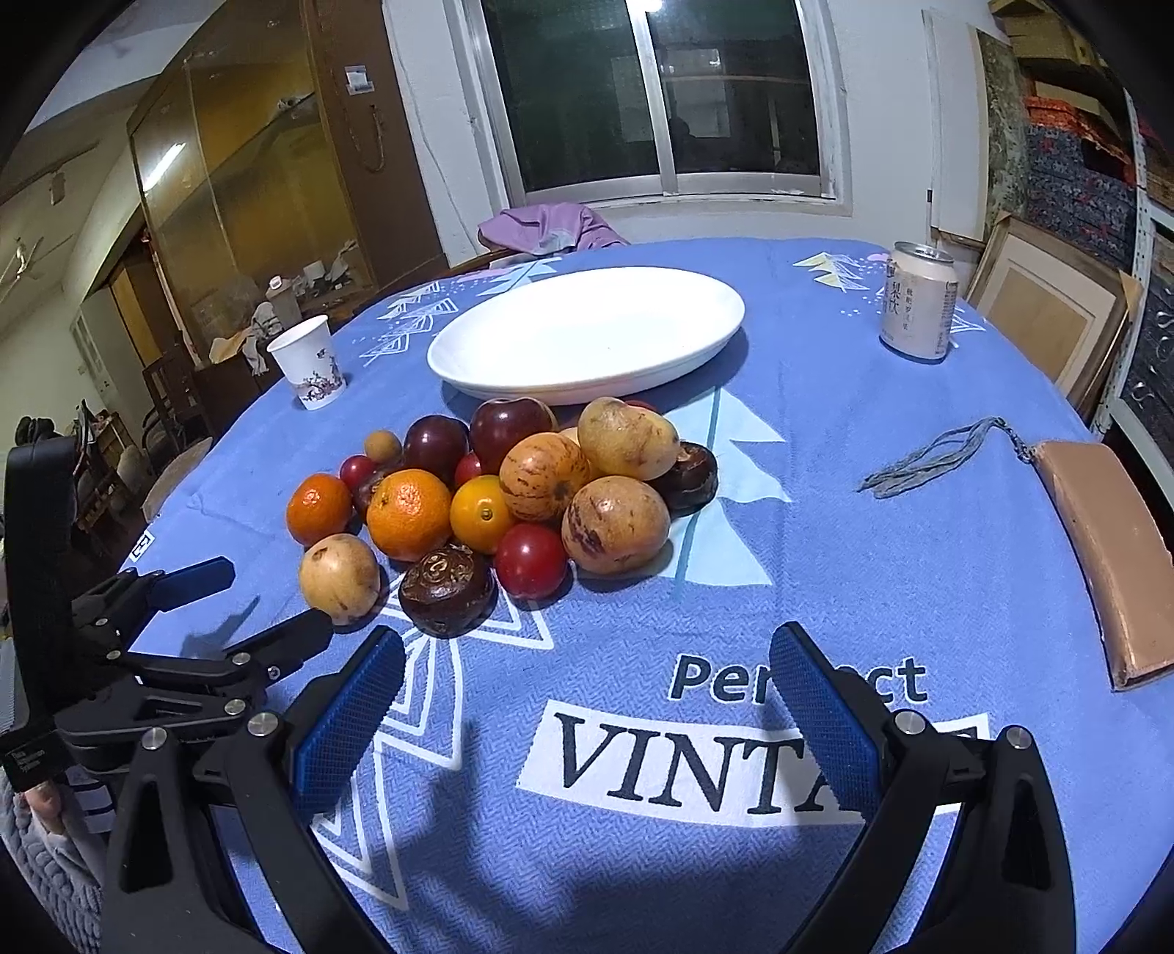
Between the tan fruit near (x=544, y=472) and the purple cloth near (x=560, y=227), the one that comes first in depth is the tan fruit.
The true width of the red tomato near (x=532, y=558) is three centimetres.
